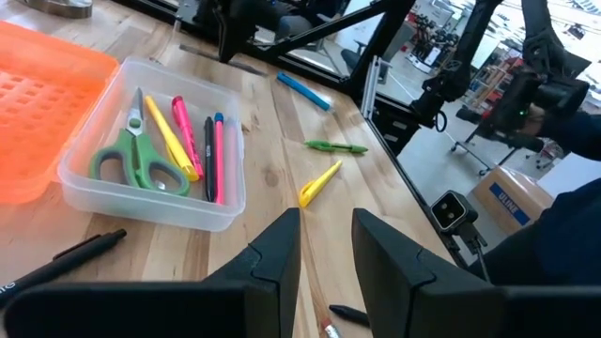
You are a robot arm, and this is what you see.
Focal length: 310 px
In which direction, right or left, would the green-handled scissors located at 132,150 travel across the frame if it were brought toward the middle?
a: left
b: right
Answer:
b: right
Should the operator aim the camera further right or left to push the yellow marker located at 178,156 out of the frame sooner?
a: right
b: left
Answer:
a: right
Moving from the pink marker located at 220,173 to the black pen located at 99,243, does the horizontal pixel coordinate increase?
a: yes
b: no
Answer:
b: no
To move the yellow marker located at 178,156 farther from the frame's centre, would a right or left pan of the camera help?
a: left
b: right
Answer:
b: right
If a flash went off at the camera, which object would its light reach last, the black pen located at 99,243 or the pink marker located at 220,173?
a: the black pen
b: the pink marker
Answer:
b: the pink marker
